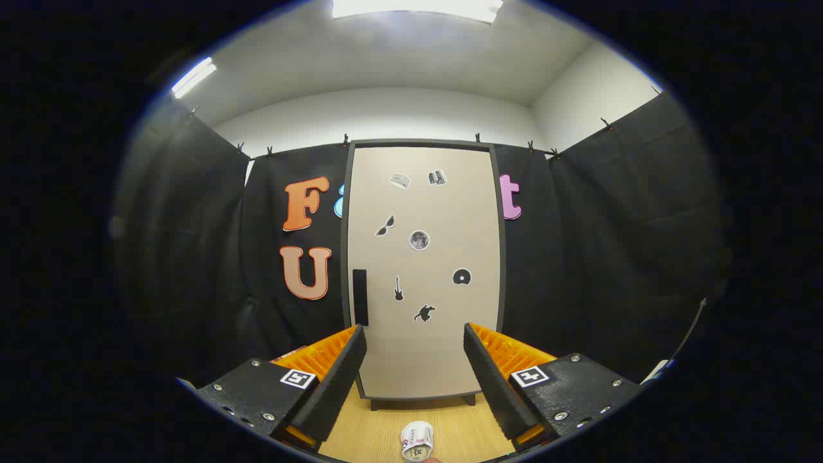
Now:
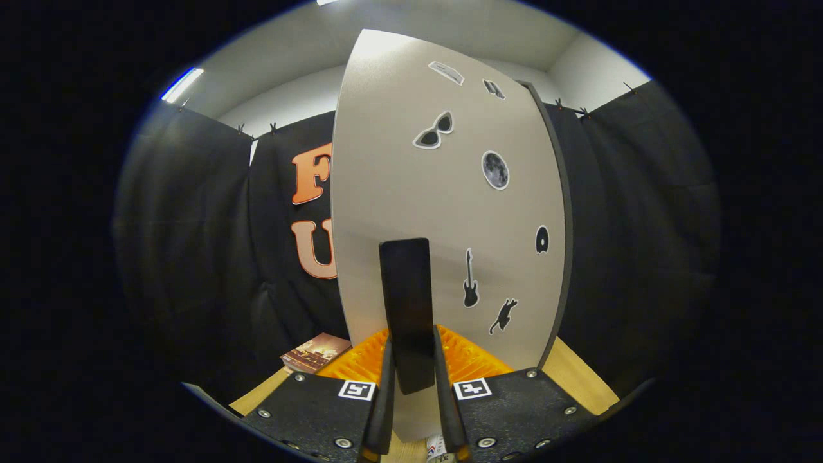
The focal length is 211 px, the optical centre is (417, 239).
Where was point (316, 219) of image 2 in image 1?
[303, 246]
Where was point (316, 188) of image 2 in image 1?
[305, 218]
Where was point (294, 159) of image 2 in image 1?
[287, 188]
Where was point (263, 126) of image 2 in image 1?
[260, 147]
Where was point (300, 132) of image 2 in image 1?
[295, 161]
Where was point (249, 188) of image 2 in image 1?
[242, 209]
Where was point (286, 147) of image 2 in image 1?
[280, 174]
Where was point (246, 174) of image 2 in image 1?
[241, 194]
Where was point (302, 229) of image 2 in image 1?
[290, 254]
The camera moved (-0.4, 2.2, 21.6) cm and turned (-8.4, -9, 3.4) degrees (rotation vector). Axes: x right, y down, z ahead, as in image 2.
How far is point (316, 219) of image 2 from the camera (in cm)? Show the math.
In image 1: (303, 246)
Lens distortion: too large to triangulate
Depth by eye: about 78.8 cm
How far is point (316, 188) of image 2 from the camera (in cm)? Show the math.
In image 1: (305, 218)
Lens distortion: too large to triangulate
Depth by eye: about 78.6 cm
